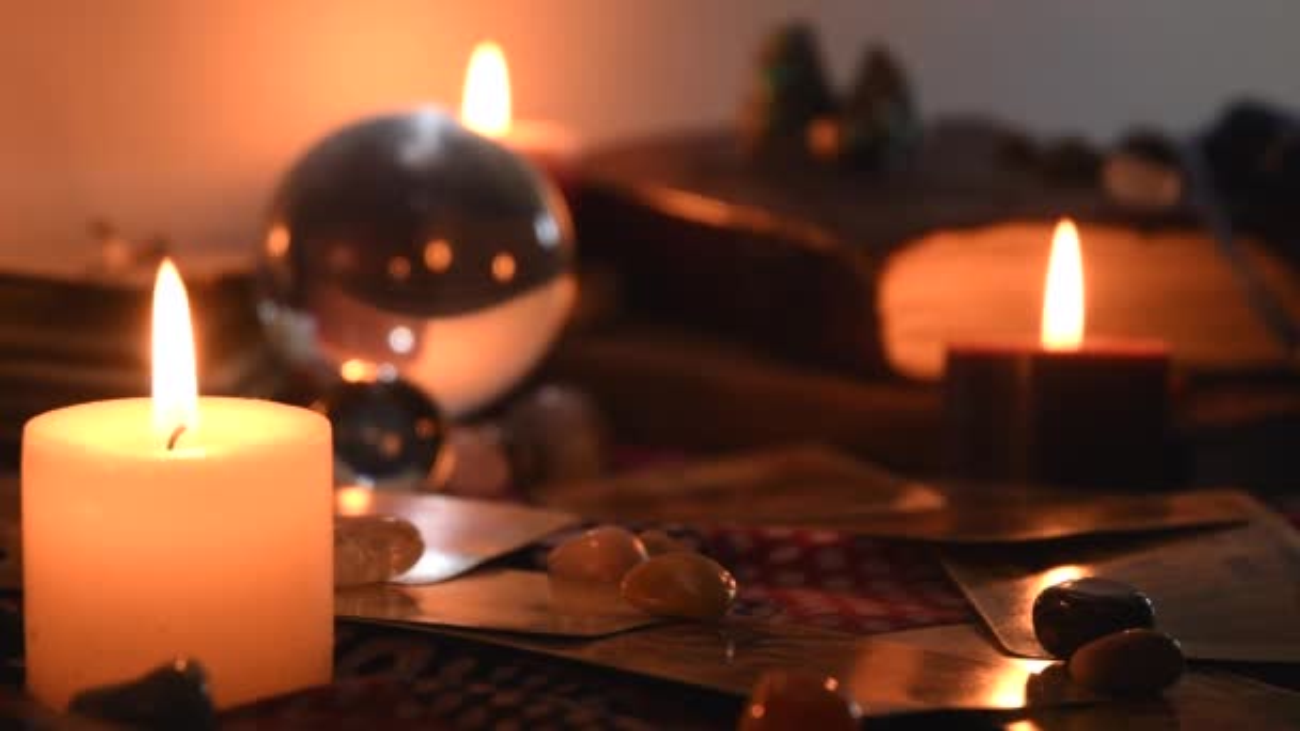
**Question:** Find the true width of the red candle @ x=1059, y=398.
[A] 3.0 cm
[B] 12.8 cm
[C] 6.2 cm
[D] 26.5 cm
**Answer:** [C]

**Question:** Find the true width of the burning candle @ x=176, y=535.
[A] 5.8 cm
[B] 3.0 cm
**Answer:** [A]

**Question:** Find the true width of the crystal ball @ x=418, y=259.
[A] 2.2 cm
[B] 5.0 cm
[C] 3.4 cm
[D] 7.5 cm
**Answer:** [D]

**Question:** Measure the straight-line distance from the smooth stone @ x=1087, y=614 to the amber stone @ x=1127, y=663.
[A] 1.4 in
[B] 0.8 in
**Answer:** [B]

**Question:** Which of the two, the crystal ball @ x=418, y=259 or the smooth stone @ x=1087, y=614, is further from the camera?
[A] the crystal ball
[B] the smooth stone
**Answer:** [A]

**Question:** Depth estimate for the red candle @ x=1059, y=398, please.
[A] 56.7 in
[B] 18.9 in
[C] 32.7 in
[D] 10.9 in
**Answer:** [C]

